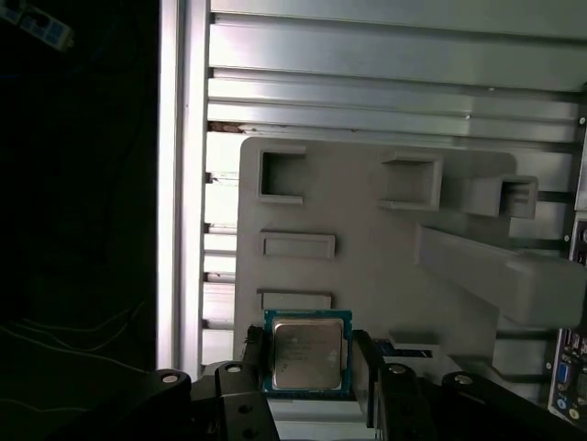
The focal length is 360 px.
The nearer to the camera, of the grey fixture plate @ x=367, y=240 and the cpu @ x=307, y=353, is the cpu.
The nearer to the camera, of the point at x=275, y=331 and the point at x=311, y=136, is the point at x=275, y=331.
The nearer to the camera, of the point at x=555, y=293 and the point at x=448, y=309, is the point at x=555, y=293.
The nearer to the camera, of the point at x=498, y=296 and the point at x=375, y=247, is the point at x=498, y=296.
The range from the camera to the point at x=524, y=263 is 15.4 cm.
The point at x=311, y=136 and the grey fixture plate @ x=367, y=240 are 9.3 cm apart.
